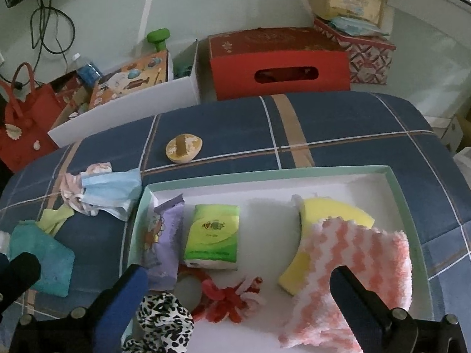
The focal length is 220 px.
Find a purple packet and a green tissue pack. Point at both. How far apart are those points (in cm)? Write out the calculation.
Purple packet: pixel (162, 239), depth ≈ 19.6 cm
Green tissue pack: pixel (214, 233), depth ≈ 20.1 cm
Gap across the image ≈ 4.9 cm
Depth gap = 20.1 − 19.6 = 0.5 cm
Distance = √(gap across the image² + depth gap²) = √(4.9² + 0.5²) = 4.9 cm
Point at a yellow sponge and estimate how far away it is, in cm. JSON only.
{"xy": [315, 210], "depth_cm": 20.0}
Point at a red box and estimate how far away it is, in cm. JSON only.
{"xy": [281, 60], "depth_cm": 40.7}
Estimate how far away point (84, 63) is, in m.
0.483
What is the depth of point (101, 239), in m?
0.252
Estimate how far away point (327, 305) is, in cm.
11.4
